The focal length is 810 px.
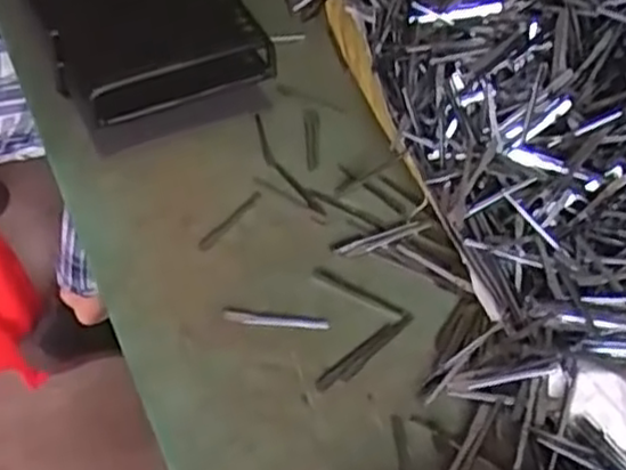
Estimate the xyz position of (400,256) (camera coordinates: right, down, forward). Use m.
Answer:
(0.062, 0.015, 0.575)

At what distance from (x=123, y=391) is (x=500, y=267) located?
29.75 inches

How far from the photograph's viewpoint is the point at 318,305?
543 millimetres

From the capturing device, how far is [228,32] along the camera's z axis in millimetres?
629

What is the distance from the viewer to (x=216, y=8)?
2.259ft

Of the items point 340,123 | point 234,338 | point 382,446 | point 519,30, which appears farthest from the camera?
point 340,123

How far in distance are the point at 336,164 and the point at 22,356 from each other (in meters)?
0.684

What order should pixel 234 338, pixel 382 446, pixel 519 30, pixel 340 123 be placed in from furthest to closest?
1. pixel 340 123
2. pixel 519 30
3. pixel 234 338
4. pixel 382 446

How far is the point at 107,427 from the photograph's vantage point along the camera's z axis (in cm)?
114.3

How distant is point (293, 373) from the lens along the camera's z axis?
1.672 ft

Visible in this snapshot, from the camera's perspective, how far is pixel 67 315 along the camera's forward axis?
1.111m

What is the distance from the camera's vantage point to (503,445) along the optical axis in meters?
0.471

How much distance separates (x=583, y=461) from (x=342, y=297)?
0.181 meters

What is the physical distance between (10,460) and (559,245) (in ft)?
2.879

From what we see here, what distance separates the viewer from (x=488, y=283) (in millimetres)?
530

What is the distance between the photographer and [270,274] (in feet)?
1.848

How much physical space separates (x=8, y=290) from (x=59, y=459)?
0.247 m

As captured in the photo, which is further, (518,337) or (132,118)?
(132,118)

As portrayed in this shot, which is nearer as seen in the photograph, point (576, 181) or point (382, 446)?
point (382, 446)

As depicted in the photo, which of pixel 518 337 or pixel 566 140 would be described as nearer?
pixel 518 337

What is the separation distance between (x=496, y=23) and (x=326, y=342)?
0.270 meters

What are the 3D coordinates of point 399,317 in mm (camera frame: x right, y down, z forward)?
(57, 55, 539)

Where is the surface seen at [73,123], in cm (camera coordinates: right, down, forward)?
(-20.0, -9.3, 67.9)
